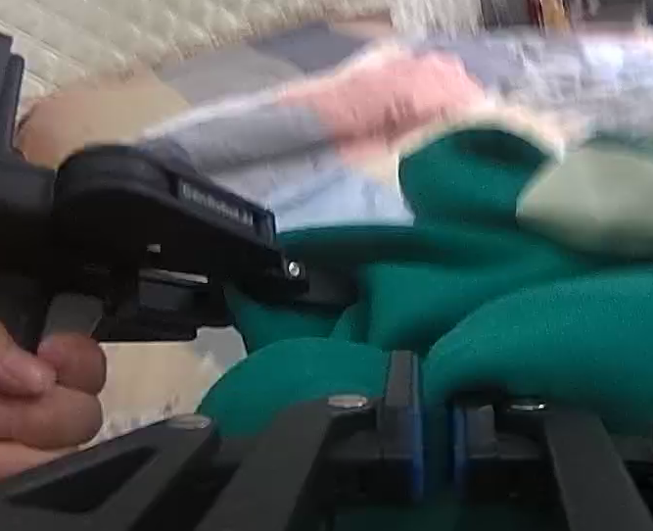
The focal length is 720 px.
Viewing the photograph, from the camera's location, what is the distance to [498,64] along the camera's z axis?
1082mm

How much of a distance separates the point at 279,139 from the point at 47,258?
2.257ft

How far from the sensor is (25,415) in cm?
20.1

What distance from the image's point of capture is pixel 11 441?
0.201 meters

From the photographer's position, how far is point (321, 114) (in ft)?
3.016

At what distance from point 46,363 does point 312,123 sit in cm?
73.1

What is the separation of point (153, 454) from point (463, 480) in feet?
0.137

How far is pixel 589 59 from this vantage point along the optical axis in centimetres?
109.0

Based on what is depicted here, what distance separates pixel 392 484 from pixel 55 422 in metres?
0.146

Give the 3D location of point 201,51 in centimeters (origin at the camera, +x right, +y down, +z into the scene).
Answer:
(-21.3, -34.9, 114.8)

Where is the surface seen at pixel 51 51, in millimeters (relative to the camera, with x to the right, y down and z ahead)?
(-422, -310, 1000)

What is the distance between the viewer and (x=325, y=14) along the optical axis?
4.207 ft

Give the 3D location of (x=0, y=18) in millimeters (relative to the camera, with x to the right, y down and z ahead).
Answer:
(-494, -350, 950)

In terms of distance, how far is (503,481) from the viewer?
0.093 m

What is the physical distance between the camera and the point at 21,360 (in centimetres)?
20.0

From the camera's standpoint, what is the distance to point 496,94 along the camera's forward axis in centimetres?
99.8

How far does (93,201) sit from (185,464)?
0.133 meters
